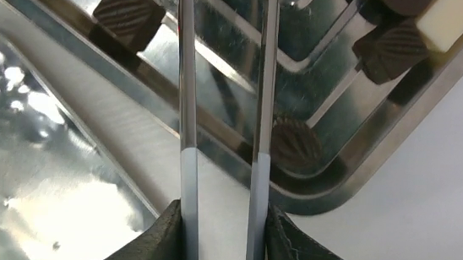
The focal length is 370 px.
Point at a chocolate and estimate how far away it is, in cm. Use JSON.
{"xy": [390, 50], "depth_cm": 17.8}
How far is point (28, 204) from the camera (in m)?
0.20
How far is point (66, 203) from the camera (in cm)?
20.4
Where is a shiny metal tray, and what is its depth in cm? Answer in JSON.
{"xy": [5, 194], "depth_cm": 20.2}
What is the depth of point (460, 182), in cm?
21.2
